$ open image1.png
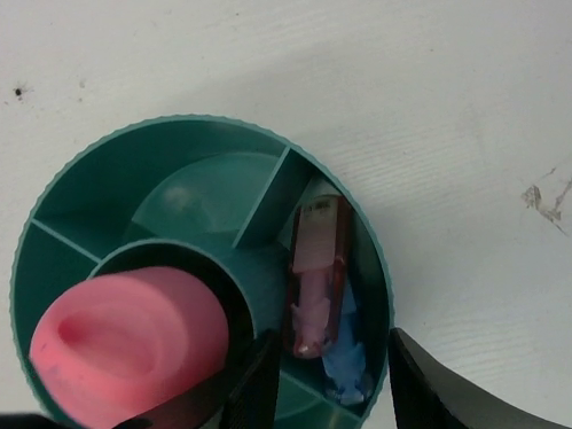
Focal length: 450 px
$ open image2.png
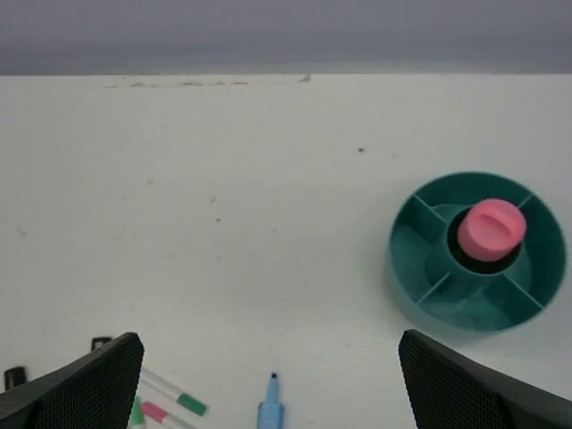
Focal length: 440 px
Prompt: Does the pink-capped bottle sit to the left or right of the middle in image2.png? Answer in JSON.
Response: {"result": "right"}

